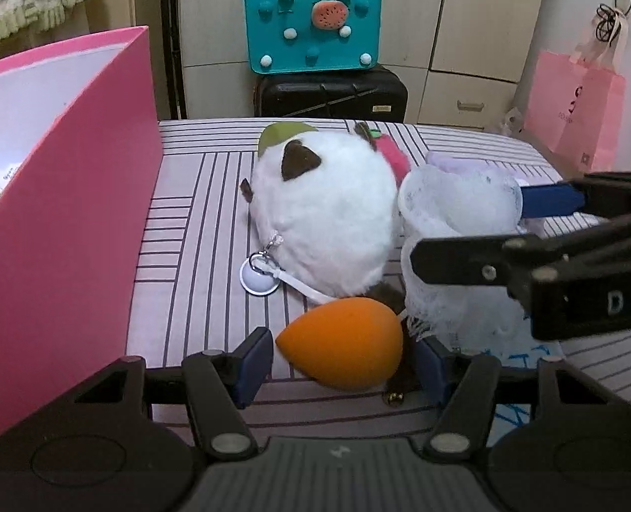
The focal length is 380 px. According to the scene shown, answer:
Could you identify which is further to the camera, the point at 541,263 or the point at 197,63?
the point at 197,63

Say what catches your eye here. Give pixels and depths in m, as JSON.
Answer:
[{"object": "open pink box", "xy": [48, 240], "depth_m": 0.093}, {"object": "blue-and-white packet", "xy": [520, 354], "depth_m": 0.146}, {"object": "orange egg-shaped soft toy", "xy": [342, 343], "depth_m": 0.136}]

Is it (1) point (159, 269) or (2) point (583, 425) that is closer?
(2) point (583, 425)

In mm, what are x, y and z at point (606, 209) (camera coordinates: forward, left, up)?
(140, -141, 22)

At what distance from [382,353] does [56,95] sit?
28.1cm

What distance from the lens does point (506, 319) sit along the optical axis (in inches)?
5.68

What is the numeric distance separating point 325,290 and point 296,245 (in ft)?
0.082

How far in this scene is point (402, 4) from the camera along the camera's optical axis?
0.786 m

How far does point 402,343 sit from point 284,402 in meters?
0.055

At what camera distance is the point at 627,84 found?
0.546m

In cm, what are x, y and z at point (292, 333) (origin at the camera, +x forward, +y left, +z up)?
(14.9, 0.9, -3.1)

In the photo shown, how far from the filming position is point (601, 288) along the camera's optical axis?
0.226 feet

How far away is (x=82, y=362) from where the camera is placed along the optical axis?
0.358ft

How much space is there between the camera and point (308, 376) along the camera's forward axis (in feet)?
0.516

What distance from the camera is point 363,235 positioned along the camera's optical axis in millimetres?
160

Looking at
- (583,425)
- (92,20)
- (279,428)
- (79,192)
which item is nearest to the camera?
(583,425)

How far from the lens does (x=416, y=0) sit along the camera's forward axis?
0.780 m

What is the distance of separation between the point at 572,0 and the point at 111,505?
1.213 m
